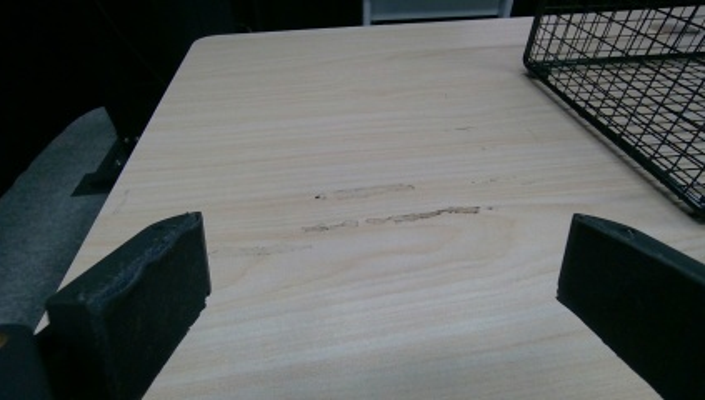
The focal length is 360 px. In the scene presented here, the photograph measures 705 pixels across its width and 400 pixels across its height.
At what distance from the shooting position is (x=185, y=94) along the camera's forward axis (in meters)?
0.337

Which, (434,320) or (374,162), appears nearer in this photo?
(434,320)

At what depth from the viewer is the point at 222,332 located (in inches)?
5.96

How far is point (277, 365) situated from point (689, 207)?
0.232 meters

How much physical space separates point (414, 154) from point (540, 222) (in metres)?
0.091

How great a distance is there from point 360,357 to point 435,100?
0.231 meters

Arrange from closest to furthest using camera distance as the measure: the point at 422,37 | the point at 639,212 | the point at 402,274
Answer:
1. the point at 402,274
2. the point at 639,212
3. the point at 422,37

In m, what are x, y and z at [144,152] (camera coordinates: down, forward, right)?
(-0.035, 0.262, -0.152)

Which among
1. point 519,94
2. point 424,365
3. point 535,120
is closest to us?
point 424,365

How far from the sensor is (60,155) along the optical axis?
5.037 ft

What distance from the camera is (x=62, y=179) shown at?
140.8 centimetres

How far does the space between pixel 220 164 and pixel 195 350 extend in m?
0.135

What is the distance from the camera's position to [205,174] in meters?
0.239

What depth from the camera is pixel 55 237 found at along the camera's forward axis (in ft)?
3.870

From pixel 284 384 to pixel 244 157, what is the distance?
161 millimetres

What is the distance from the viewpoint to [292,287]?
167mm

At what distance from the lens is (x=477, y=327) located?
0.148m

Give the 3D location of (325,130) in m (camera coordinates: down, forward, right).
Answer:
(-0.053, 0.275, -0.020)

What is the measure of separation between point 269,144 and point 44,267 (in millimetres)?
1226

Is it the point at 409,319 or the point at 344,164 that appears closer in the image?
the point at 409,319

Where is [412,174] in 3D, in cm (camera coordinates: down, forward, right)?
(-1.6, 23.0, 3.8)

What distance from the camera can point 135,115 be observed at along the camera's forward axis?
117.9 cm

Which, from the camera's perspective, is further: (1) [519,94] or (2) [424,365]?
(1) [519,94]
